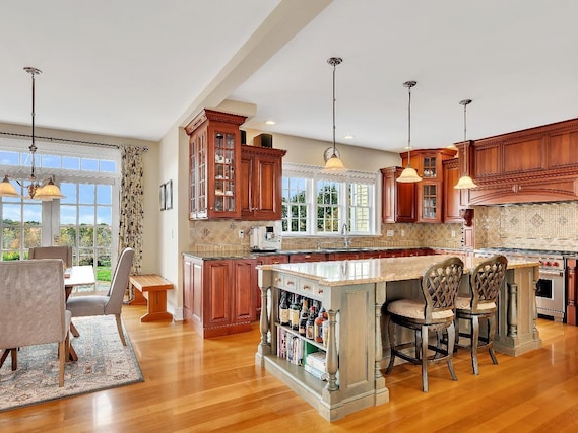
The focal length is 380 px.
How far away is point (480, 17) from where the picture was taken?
2.57m

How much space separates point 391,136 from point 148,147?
388 cm

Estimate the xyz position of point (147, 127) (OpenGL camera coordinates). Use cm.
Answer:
(-199, 126, -537)

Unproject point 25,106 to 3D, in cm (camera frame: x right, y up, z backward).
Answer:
(-307, 128, -447)

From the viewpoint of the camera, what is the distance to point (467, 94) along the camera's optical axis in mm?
4054

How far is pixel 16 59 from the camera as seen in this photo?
10.6ft

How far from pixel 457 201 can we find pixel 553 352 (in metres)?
3.27

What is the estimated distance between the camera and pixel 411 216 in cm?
702

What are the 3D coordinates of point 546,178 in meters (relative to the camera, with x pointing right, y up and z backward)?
(3.54, 0.52, -5.13)

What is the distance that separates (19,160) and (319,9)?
16.4ft

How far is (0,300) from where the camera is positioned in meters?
2.72

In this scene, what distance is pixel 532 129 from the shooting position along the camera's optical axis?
530cm

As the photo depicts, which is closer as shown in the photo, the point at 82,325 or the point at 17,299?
the point at 17,299

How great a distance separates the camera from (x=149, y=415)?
2.49 meters

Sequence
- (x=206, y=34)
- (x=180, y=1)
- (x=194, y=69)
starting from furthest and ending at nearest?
(x=194, y=69), (x=206, y=34), (x=180, y=1)

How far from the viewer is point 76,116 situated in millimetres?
4842

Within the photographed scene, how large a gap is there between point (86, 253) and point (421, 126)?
5.28 metres

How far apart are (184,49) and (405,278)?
2.50 m

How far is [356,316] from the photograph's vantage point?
258 centimetres

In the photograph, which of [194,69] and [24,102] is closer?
[194,69]

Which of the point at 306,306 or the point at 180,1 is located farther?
the point at 306,306

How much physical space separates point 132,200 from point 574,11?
18.2 feet

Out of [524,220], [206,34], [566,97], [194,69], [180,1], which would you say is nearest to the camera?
[180,1]
